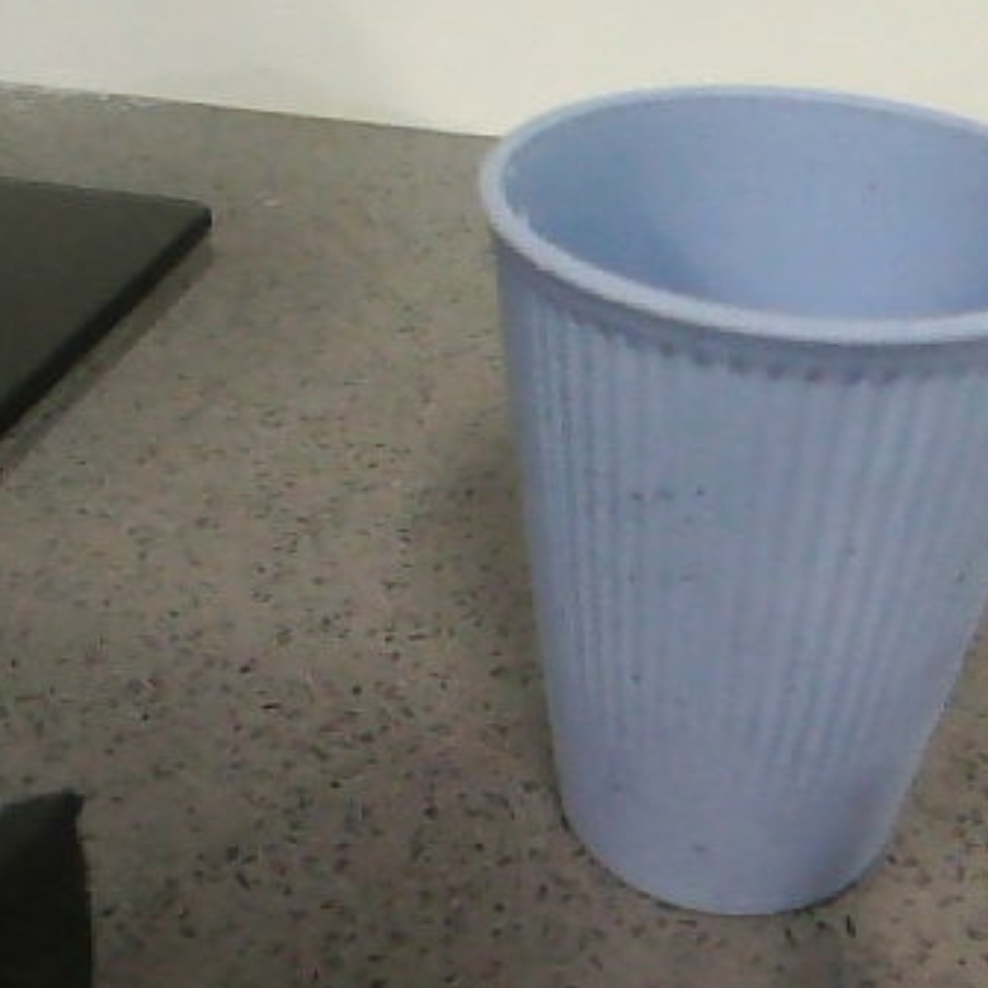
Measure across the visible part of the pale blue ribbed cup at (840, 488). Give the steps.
True span ≈ 11.6 cm
Endpoints: (789, 88), (887, 843)
Apparent span = √((887 - 789)² + (843 - 88)²) = 761 px
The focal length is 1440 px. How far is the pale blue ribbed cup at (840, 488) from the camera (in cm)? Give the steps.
Distance from the camera = focal length × true span / apparent span = 1440 × 11.6 / 761 = 22.0 cm
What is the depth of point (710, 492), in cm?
16.8
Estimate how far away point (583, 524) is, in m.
0.183
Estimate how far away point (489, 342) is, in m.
0.378
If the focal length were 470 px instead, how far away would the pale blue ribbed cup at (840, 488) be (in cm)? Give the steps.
Distance from the camera = focal length × true span / apparent span = 470 × 11.6 / 761 = 7.2 cm
